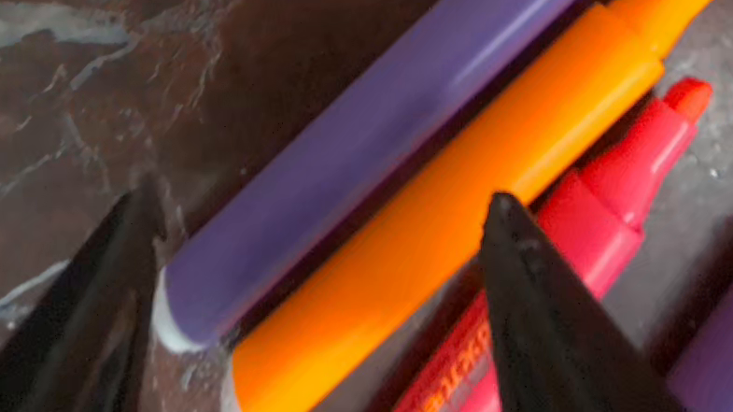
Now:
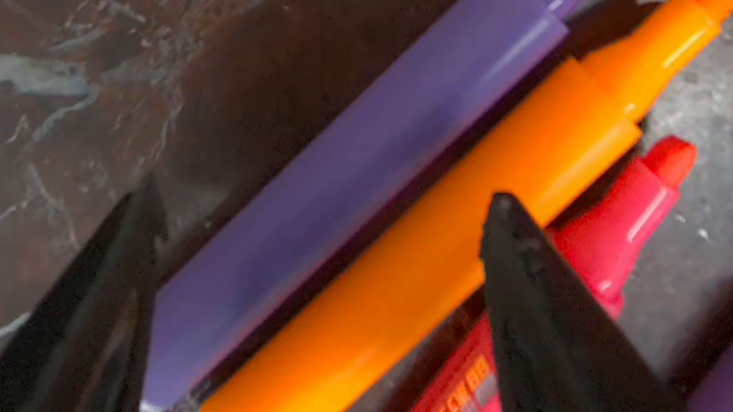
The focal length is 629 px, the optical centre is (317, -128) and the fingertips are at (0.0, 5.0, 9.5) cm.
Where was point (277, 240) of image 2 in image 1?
[315, 181]
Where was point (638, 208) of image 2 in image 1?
[660, 143]
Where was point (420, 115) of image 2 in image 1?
[454, 58]
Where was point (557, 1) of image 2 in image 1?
out of view
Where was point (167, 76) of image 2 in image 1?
[207, 24]
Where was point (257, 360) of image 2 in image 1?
[283, 309]
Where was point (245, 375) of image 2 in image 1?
[271, 324]
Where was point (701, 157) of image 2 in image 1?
[714, 98]
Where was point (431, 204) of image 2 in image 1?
[463, 145]
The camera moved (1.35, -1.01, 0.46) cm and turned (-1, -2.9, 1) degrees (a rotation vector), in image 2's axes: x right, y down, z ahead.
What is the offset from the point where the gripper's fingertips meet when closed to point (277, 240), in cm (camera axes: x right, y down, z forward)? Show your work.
In image 1: (315, 181)
Lens distortion: small
Without the rotation = (315, 181) rotated by (1, 2.9, -1) degrees = (352, 168)
Shift in x = 352 − 277 = 75 px
Pixels from centre = 352 − 317 = 35 px
Depth = (focal length × move right − pixels from centre × move ahead) ÷ shift = (629 × 1.35 − 35 × 0.46) ÷ 75 = (849.15 − 16.1) ÷ 75 = 833.05 ÷ 75 = 11.1 cm
Right of the camera ≈ -0.7 cm
Down from the camera ≈ 6.1 cm
From the fingertips = (right, down, depth) − fingertips = (-0.7, 6.1, 11.1) − (0.0, 5.0, 9.5) = (-0.7, 1.1, 1.6) cm
If I closed now, would that point be between the fingertips? maybe
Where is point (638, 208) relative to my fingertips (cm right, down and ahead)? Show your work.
In image 1: (660, 143)
Lens distortion: small
Without the rotation = (660, 143) rotated by (1, 2.9, -1) degrees = (705, 131)
Shift in y = 131 − 208 = -77 px
Pixels from centre = 131 − (-128) = 259 px
Depth = (focal length × move down − pixels from centre × move ahead) ÷ shift = (629 × (-1.01) − 259 × 0.46) ÷ (-77) = (-635.29 − 119.14) ÷ (-77) = -754.43 ÷ (-77) = 9.8 cm
Right of the camera ≈ 5.0 cm
Down from the camera ≈ 4.9 cm
From the fingertips = (right, down, depth) − fingertips = (5.0, 4.9, 9.8) − (0.0, 5.0, 9.5) = (5.0, -0.1, 0.3) cm
If I closed now, would that point be between the fingertips? maybe
